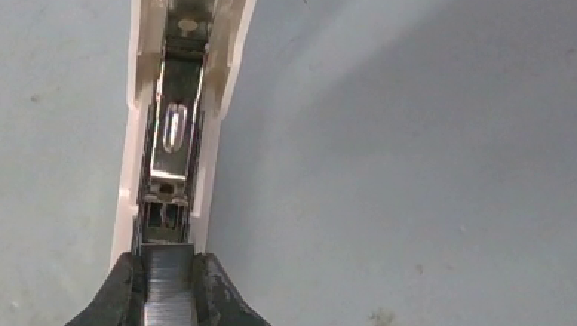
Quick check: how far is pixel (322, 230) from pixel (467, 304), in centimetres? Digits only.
5.6

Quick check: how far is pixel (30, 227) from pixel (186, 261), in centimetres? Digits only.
7.9

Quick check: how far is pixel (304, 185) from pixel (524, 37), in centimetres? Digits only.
9.0

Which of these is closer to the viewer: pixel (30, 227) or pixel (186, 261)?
pixel (186, 261)

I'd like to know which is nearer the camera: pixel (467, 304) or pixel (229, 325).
pixel (229, 325)

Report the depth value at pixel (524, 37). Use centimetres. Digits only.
23.5

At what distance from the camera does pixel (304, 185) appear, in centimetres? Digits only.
21.7

